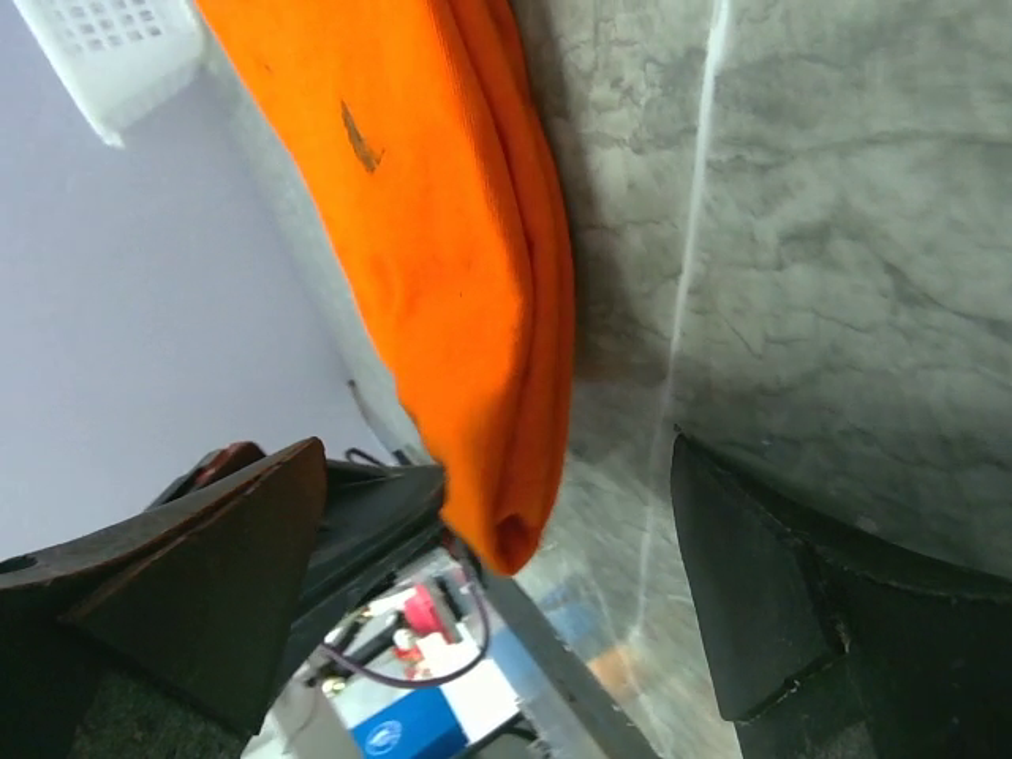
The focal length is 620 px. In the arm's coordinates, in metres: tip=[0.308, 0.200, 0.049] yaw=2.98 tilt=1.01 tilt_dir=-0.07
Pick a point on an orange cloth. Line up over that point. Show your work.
Orange cloth: at (399, 103)
Spot straight below the gripper: (497, 453)
Gap right in the image: about -0.068 m
Gap up in the image: about 0.051 m
Image right, in the arm's axes = (cos(yaw), sin(yaw)) = (cos(2.98), sin(2.98)) = (-0.987, 0.161)
Image up, in the arm's axes = (-sin(yaw), cos(yaw)) = (-0.161, -0.987)
Move = gap right * image right + gap up * image up = -0.068 * (-0.987, 0.161) + 0.051 * (-0.161, -0.987) = (0.059, -0.061) m
Goal = tip + move = (0.308, 0.200) + (0.059, -0.061) = (0.367, 0.139) m
Length of the move = sqrt(0.059^2 + (-0.061)^2) = 0.085 m
Lined up already (within 0.02 m)? 0.085 >= 0.02, so no
